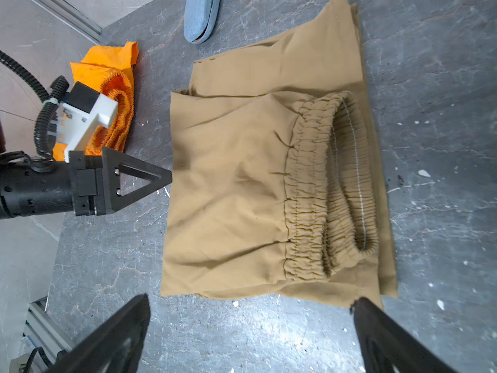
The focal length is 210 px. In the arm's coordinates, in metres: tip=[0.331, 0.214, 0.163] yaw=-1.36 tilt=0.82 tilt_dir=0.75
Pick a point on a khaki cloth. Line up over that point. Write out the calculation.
Khaki cloth: pixel (278, 218)
Where the gripper would land: (309, 269)
Error right in the image ≈ -0.029 m
Error up in the image ≈ 0.045 m
Image right, in the arm's axes = (cos(yaw), sin(yaw)) = (cos(-1.36), sin(-1.36)) = (0.209, -0.978)
Image up, in the arm's axes = (-sin(yaw), cos(yaw)) = (0.978, 0.209)
Move = error right · image right + error up · image up = -0.029 · (0.209, -0.978) + 0.045 · (0.978, 0.209) = (0.038, 0.038) m
Goal = tip + move = (0.331, 0.214) + (0.038, 0.038) = (0.369, 0.252) m
Length of the move = √(0.038² + 0.038²) = 0.054 m
Lined up to begin with (within 0.02 m)? 0.054 ≥ 0.02, so no
